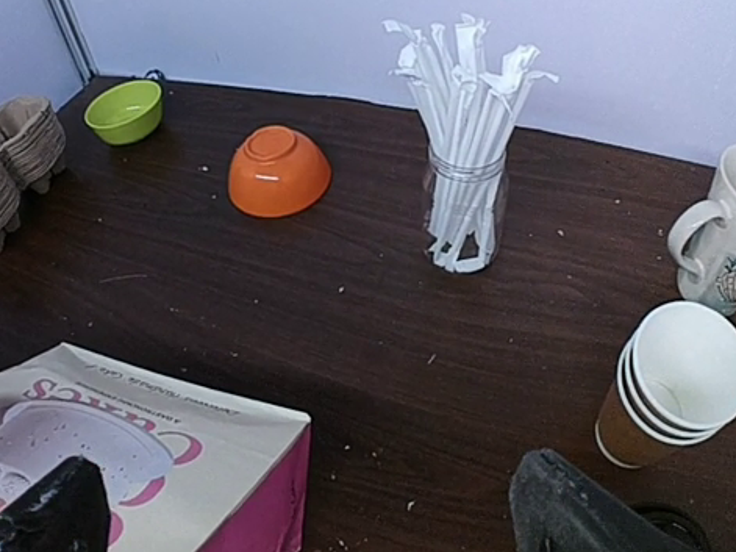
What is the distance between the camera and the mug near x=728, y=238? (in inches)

12.7 in.

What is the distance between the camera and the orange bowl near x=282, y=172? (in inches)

21.6 in.

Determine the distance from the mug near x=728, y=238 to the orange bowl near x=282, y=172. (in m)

Roughly 0.425 m in a straight line.

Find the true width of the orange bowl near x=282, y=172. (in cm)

I'd put it at 10.9 cm.

